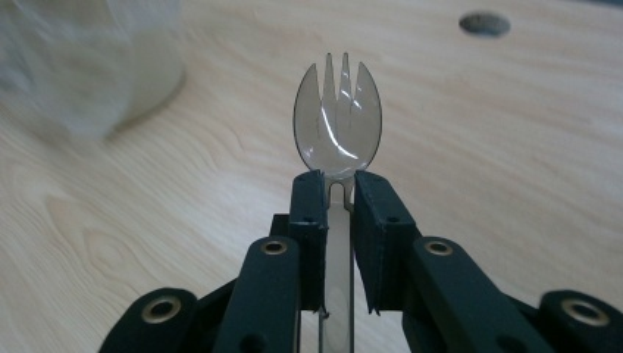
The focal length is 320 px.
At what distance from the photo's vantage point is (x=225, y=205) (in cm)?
23.1

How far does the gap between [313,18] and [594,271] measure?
34.2 centimetres

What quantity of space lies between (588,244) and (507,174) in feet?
0.20

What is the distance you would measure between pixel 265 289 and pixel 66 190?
27.3 cm

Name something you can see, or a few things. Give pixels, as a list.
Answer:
- clear spork [338, 116]

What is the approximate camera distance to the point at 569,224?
195 mm

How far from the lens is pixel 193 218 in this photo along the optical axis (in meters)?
0.23

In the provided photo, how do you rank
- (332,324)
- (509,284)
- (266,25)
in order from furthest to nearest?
(266,25) > (509,284) > (332,324)

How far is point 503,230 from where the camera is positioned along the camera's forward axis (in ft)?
0.65

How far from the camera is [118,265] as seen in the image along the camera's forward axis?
0.21m

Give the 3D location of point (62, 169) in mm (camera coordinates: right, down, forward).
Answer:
(-211, -5, 269)

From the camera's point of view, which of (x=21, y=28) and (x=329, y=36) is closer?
(x=21, y=28)

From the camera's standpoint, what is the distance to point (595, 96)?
0.835 ft

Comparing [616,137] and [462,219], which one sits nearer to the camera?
[462,219]

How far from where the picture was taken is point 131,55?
24.4 centimetres

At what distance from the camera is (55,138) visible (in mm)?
293

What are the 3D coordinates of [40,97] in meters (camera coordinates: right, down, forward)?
(-0.207, -0.060, 0.243)
